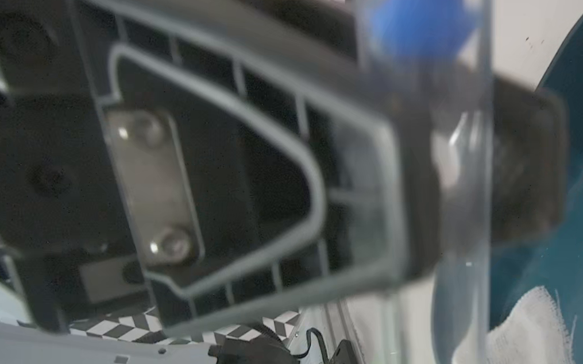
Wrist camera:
**How much further from the camera does the spot at pixel column 566, row 42 appear to be than the spot at pixel column 50, row 53?
[A] 5.7 centimeters
[B] 23.8 centimeters
[C] 2.8 centimeters
[D] 11.6 centimeters**
D

**Estimate the camera's range to the spot at pixel column 138, row 358.
[A] 52.5 centimeters
[B] 35.3 centimeters**
B

**How much farther from the camera is the spot at pixel column 580, row 290 than the spot at pixel column 46, row 14?
[A] 20.3 centimeters
[B] 10.4 centimeters**
B

